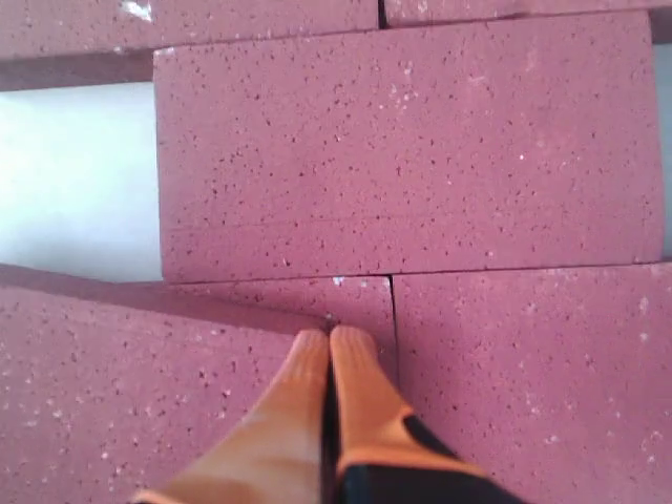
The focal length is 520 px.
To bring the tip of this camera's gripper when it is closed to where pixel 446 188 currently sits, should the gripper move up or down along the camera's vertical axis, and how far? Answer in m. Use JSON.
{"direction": "up", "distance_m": 0.052}

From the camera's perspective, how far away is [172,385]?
0.195 m

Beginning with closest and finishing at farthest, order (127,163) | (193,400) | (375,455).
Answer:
(375,455), (193,400), (127,163)

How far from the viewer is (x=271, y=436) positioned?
0.241ft

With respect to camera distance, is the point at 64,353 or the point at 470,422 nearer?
the point at 64,353

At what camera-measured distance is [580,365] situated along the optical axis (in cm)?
23.7

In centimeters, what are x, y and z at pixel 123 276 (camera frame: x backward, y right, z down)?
(-29.9, -12.1, 2.7)

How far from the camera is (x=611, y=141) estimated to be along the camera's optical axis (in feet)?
0.788

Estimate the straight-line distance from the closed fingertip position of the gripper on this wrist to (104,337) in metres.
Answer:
0.117

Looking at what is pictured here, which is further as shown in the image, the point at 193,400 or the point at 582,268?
the point at 582,268

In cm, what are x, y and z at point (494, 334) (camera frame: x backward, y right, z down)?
(-23.9, 7.4, 4.8)

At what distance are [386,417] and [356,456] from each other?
1.2cm

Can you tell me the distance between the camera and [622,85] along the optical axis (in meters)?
0.241

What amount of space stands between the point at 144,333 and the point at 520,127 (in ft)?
0.612

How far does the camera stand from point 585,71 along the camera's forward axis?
0.242m

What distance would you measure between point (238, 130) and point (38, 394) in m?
0.139

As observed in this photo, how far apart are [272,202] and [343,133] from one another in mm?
47

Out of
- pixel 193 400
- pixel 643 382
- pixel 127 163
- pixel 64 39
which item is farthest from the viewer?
pixel 127 163

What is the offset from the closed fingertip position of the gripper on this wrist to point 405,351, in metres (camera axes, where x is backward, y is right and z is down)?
(-0.121, 0.034, 0.024)

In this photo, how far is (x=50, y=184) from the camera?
30.6 centimetres

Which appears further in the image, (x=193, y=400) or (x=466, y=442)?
(x=466, y=442)

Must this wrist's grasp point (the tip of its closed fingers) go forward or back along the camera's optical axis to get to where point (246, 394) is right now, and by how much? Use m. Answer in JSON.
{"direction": "forward", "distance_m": 0.073}

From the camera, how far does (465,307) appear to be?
0.788ft

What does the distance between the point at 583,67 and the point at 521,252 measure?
91mm

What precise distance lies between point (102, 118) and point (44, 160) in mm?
42

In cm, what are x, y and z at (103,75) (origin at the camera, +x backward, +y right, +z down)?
(-28.9, -12.8, -8.6)

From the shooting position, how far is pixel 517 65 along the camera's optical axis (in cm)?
24.4
